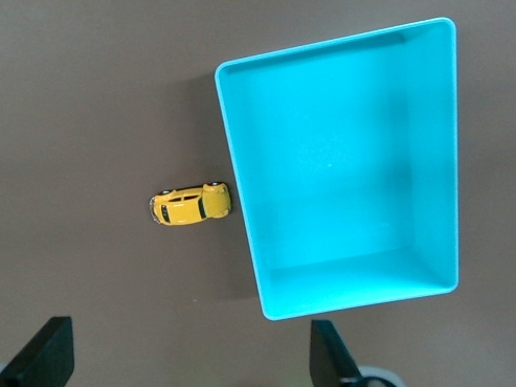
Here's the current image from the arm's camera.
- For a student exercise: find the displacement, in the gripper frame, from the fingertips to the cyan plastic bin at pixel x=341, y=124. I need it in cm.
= 16.9 to the right, 9.1 up, 37.3 forward
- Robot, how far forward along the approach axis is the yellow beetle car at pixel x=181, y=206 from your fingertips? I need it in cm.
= 36.4
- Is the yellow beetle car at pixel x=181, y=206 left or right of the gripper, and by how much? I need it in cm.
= 3.9 to the left
